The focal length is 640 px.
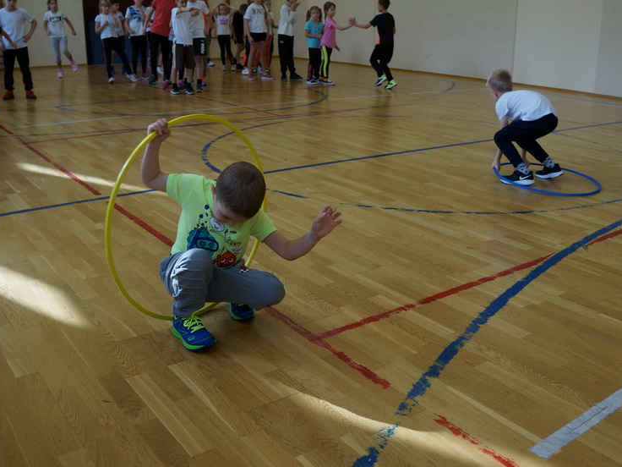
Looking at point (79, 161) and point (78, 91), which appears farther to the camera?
point (78, 91)

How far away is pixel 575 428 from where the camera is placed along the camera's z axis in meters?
2.06

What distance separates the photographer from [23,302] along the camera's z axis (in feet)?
9.61

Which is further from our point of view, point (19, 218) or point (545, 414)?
point (19, 218)

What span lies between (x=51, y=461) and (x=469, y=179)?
4.03m

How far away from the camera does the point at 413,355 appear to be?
2.51m

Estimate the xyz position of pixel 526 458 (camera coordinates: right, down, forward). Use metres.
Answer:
(0.65, 0.68, 1.91)

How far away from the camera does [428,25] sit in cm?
1415

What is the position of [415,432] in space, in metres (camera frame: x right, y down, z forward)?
(0.33, 0.64, 2.04)

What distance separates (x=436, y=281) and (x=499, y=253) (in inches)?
22.9

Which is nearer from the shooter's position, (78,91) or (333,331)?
(333,331)

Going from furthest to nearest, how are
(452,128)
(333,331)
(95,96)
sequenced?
(95,96) > (452,128) > (333,331)

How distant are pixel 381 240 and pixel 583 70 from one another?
8968 mm

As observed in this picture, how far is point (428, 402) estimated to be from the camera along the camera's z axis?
221 centimetres

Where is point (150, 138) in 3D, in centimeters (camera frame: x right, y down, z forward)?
(-60, -36, 243)

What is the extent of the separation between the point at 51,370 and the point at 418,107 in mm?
7695

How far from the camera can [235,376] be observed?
236 centimetres

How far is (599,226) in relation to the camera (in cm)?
404

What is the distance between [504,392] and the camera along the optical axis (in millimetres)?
2259

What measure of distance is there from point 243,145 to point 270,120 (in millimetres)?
1497

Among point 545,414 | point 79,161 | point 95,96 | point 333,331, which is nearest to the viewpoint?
point 545,414

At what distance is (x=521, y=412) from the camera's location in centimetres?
215

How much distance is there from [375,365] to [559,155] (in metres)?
4.48
